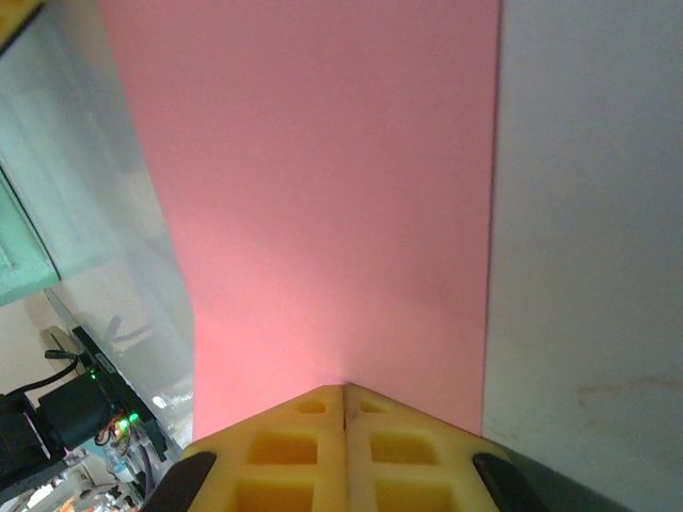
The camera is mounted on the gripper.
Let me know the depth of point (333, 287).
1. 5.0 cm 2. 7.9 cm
2
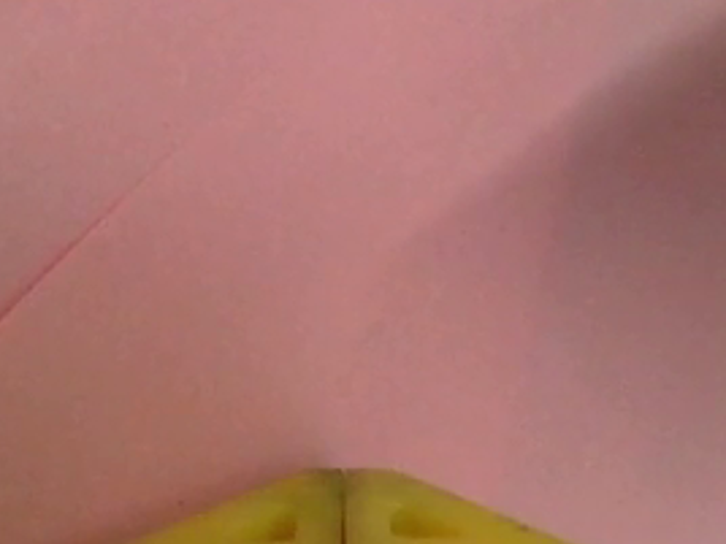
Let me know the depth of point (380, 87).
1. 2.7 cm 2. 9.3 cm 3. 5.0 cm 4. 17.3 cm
2
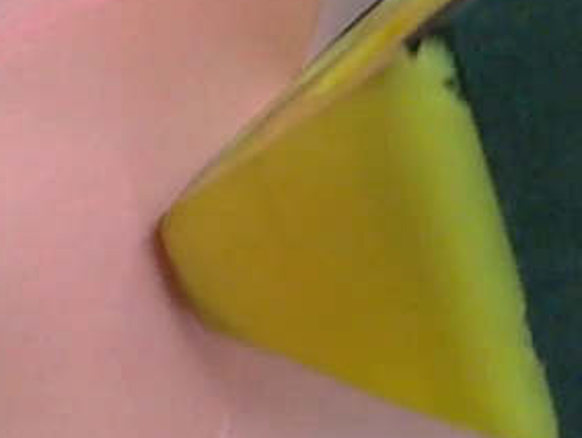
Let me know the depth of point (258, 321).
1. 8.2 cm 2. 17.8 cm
1
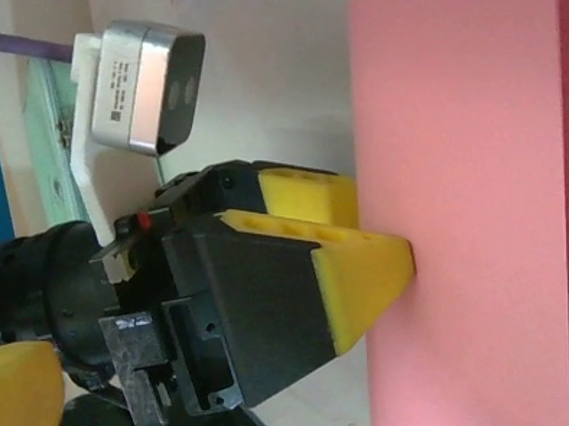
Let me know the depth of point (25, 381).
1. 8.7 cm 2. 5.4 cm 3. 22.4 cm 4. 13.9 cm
1
